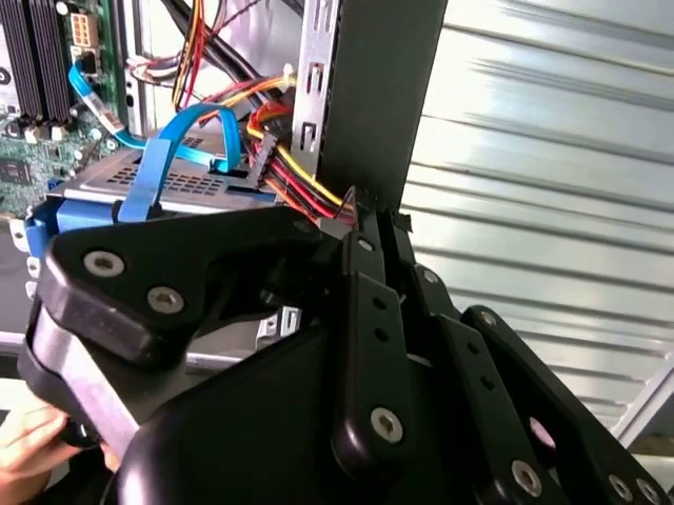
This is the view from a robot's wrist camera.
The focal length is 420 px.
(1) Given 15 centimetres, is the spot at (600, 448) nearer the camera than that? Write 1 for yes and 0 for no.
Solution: 1
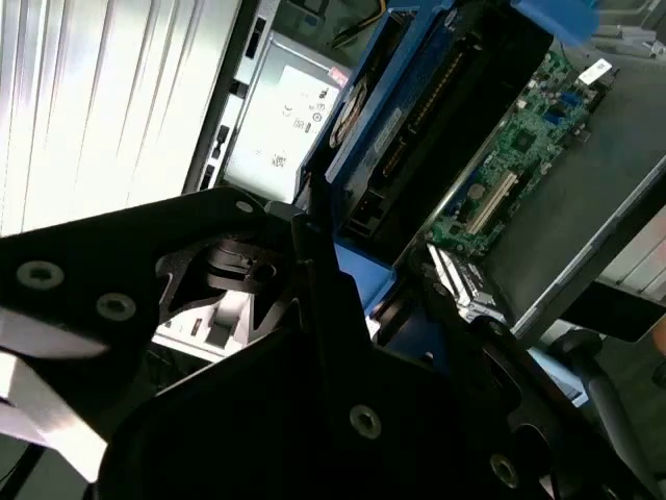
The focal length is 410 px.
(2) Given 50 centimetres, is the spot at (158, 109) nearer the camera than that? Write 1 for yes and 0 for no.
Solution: 1
